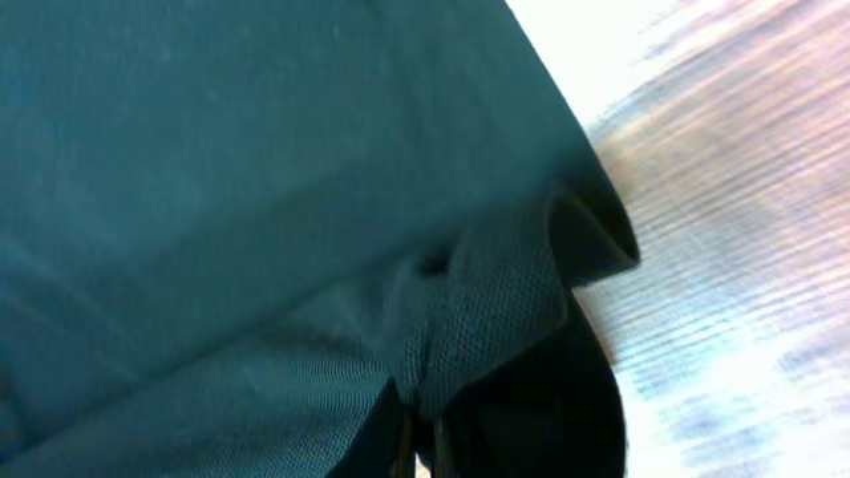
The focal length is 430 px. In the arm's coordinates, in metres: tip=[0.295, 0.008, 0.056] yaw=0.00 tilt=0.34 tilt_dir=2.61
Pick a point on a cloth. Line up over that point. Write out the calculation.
Cloth: pixel (272, 154)
Where the gripper would land: (475, 287)
Offset right in the picture ≈ -0.076 m
Offset up in the picture ≈ 0.046 m
Picture right, in the arm's axes = (cos(yaw), sin(yaw)) = (cos(0.00), sin(0.00)) = (1.000, 0.000)
Picture up, in the arm's axes = (-sin(yaw), cos(yaw)) = (0.000, 1.000)
Move = offset right × picture right + offset up × picture up = -0.076 × (1.000, 0.000) + 0.046 × (0.000, 1.000) = (-0.076, 0.046) m
Goal = tip + move = (0.295, 0.008) + (-0.076, 0.046) = (0.219, 0.054) m
Distance to move = √((-0.076)² + 0.046²) = 0.089 m
Lined up before moving (within 0.02 m)? 0.089 ≥ 0.02, so no
